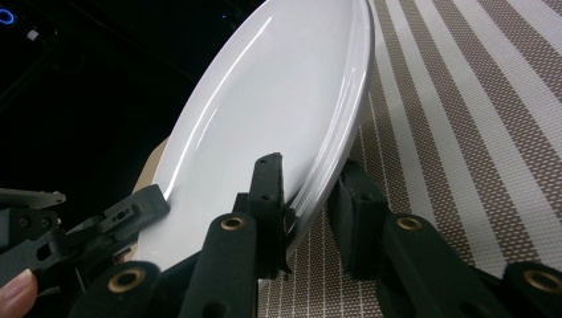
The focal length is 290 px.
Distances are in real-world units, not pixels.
The spot at pixel 499,157 and the spot at pixel 268,97 sit about 13 cm from each other.
The spot at pixel 440,169 and the spot at pixel 390,179 sit about 3 cm from each other.
The placemat at 464,133 and the spot at pixel 181,288 sit about 17 cm from each other.
